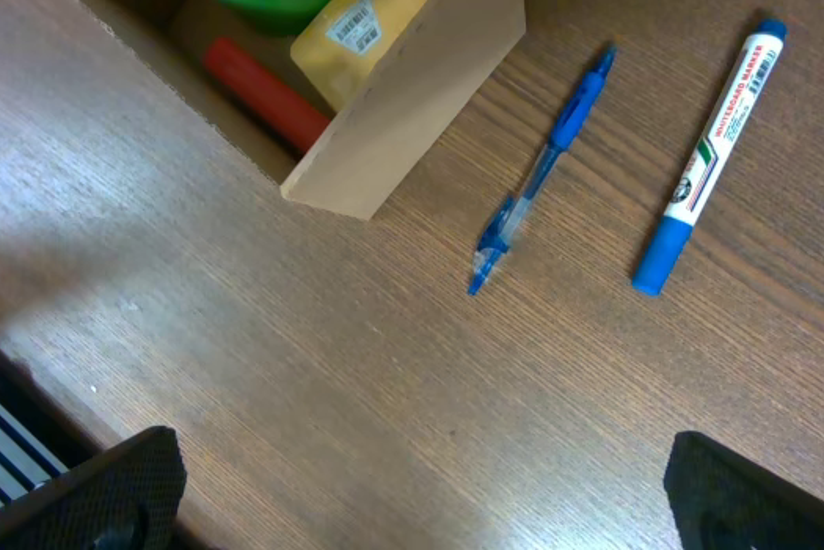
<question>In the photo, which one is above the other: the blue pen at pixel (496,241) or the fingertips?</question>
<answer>In the photo, the blue pen at pixel (496,241) is above the fingertips.</answer>
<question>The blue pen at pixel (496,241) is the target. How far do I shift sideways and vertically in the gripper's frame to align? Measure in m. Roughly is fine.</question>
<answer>You'd move 0.04 meters right and 0.03 meters down.</answer>
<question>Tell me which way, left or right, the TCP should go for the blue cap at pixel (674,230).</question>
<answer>From what I can see, right.</answer>
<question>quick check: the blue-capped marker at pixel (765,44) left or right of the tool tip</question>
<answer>Right, as far as I can tell.</answer>
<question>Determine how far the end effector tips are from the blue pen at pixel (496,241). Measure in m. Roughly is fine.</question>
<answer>roughly 0.19 meters</answer>
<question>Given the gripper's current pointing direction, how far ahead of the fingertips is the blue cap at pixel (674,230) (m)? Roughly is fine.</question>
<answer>0.16 meters in the pointing direction.</answer>
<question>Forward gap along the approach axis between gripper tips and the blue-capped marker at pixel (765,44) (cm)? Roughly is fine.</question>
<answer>Approximately 19 centimeters.</answer>
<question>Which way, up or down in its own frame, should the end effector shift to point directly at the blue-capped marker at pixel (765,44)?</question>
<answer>It's up.</answer>
